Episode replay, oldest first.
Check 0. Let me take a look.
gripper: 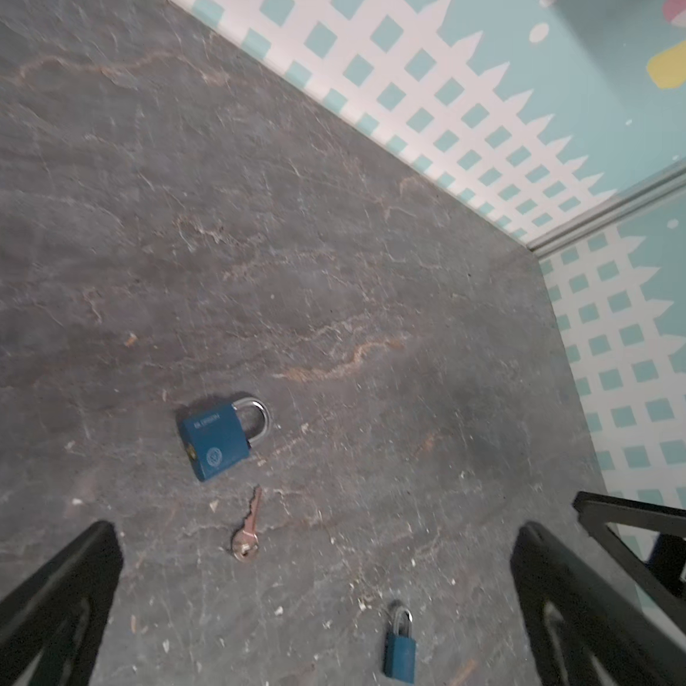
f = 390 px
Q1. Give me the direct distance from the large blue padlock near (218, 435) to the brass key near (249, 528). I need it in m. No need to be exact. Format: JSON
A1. {"estimate_m": 0.06}

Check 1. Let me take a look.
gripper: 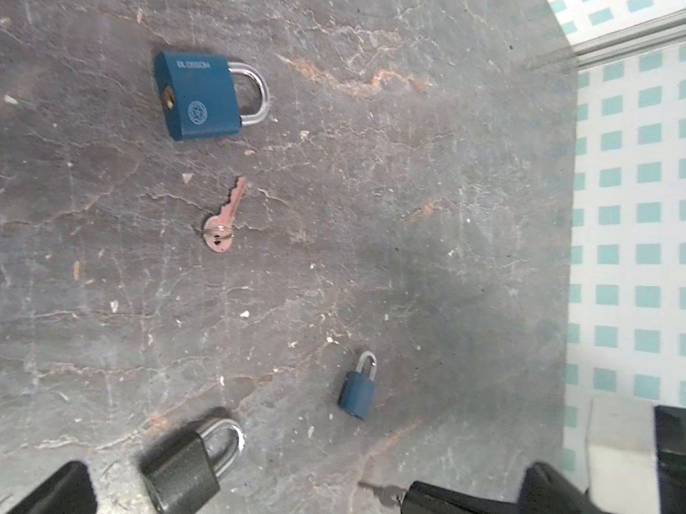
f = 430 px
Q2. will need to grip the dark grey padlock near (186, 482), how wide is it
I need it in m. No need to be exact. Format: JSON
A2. {"estimate_m": 0.03}

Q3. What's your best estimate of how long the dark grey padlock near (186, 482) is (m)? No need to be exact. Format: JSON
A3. {"estimate_m": 0.05}

